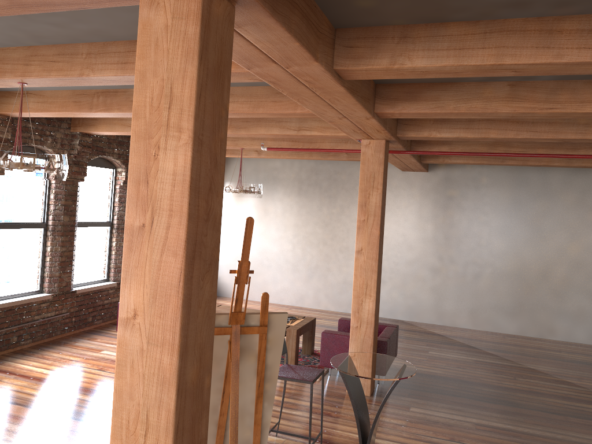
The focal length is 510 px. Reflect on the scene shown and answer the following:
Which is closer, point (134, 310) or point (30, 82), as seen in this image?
point (134, 310)

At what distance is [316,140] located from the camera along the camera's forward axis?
797 cm

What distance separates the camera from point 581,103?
4.17 m

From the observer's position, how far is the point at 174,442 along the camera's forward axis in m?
1.98

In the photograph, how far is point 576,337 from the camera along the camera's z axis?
9548 millimetres

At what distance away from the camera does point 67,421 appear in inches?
195

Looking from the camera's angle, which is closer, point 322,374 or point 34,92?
point 322,374

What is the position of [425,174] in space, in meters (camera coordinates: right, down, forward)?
(2.66, -0.49, 10.55)

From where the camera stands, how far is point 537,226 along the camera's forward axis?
983 centimetres

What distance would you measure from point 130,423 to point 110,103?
4.38 metres

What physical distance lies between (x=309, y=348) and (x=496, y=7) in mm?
5866

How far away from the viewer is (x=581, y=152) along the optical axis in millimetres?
6767

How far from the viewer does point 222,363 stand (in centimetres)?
306

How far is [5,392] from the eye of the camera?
5.55 m

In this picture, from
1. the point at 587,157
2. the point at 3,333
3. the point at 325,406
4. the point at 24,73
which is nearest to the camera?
the point at 24,73

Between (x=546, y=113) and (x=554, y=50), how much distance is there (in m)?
1.53

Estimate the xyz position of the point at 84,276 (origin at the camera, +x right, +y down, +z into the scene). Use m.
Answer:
(-3.49, 1.29, 8.46)

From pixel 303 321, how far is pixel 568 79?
4753mm

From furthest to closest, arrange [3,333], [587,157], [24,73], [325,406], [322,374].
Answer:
[3,333], [587,157], [325,406], [322,374], [24,73]

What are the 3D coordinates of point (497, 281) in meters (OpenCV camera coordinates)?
(3.95, 1.62, 10.03)

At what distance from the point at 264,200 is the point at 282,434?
713cm

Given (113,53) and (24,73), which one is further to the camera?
(24,73)

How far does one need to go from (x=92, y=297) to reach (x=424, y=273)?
632 centimetres
